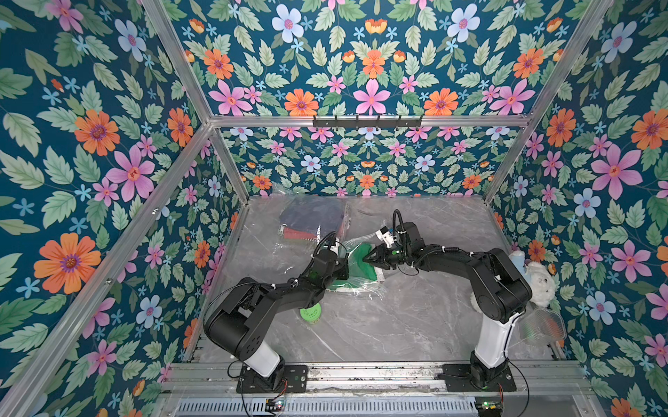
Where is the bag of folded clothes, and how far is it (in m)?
(302, 217), 1.019 m
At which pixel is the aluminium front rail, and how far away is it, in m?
(185, 380), 0.762 m
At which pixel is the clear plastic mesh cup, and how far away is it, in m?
(541, 325), 0.875 m
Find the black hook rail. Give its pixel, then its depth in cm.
(335, 123), 94.0 cm
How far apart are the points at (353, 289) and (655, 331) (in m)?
0.76
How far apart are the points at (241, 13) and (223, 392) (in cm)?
107.3
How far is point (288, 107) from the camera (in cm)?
92.1
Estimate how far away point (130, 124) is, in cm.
64.6
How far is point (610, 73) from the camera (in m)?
0.68
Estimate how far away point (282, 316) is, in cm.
87.3
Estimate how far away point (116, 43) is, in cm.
61.0
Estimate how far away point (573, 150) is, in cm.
79.6
